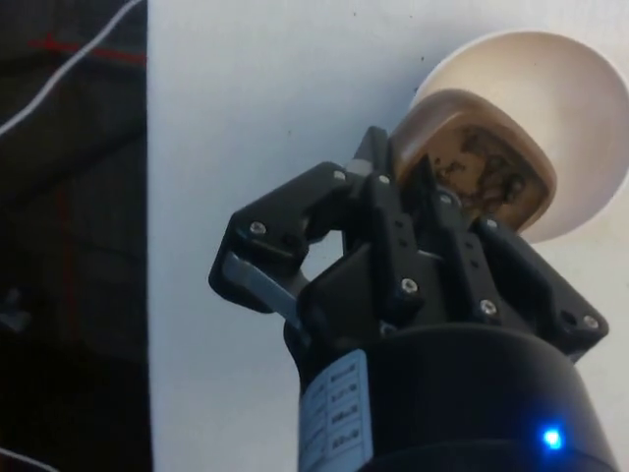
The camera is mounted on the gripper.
Query: Could you tell me how far apart the bowl at (570, 118) and the surface at (498, 96) really are, in cm? Number only.
Result: 4.3
Query: What's the distance to the bowl at (570, 118) from the camera position, in cm? Number only.
Result: 35.2
Query: Please compare the surface at (92, 167) and the surface at (244, 425) and say which is nearer to the camera.
Result: surface at (244, 425)
Query: Estimate the real-world distance between the surface at (236, 78) and the surface at (610, 206). (in cm) Number only.
Result: 25.1
Query: Distance, the surface at (92, 167) to the surface at (244, 425), in cm? Number only.
Result: 84.3
Query: distance camera the surface at (236, 78)
(in cm) Number only.
Result: 38.9
Query: Estimate the distance from the camera to the surface at (65, 121). (in cm) Number only.
Result: 117.5
